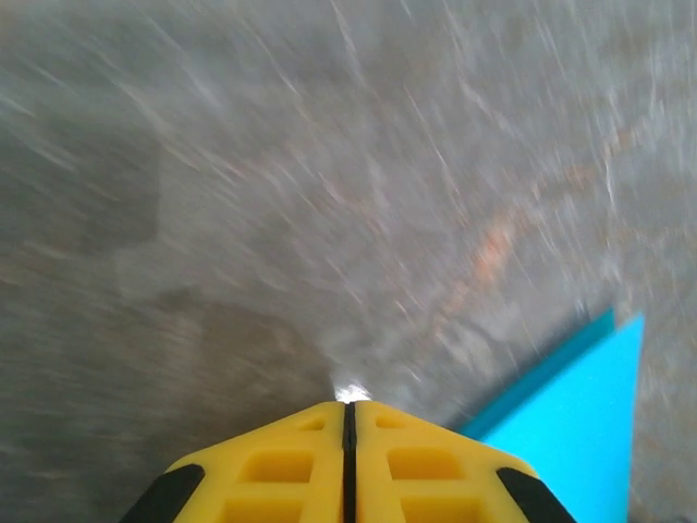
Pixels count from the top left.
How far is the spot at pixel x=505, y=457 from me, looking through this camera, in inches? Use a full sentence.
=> The range from the camera to the spot at pixel x=505, y=457 is 2.6in.
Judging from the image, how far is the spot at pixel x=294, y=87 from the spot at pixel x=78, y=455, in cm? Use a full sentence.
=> The actual distance between the spot at pixel x=294, y=87 and the spot at pixel x=78, y=455 is close to 7.4cm.
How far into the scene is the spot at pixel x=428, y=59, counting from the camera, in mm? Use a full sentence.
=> Seen from the camera, the spot at pixel x=428, y=59 lies at a depth of 96mm.
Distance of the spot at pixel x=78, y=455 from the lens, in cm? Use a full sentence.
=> From the viewpoint of this photo, the spot at pixel x=78, y=455 is 7.0cm away.
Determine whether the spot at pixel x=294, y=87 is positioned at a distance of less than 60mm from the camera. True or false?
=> False.
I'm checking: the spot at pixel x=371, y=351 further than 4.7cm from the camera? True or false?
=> True.
